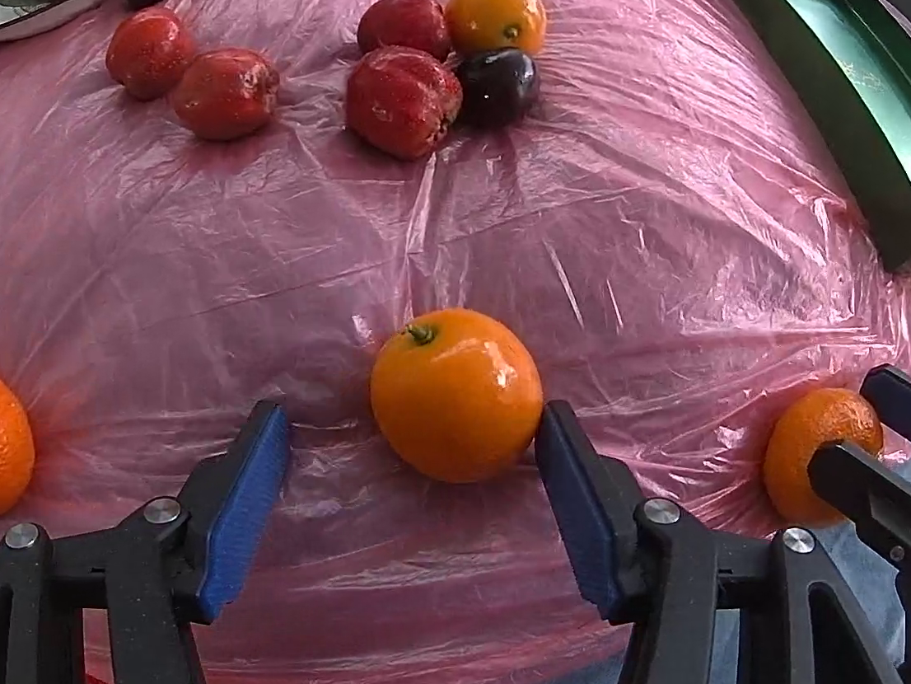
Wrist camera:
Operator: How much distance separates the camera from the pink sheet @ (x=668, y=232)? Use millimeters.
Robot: 140 millimeters.
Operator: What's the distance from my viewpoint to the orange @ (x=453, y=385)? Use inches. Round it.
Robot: It's 4 inches away.
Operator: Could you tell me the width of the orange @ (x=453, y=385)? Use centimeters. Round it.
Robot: Roughly 4 centimeters.
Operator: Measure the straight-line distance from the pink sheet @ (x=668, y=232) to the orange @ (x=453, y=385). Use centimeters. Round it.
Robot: Somewhere around 9 centimeters.
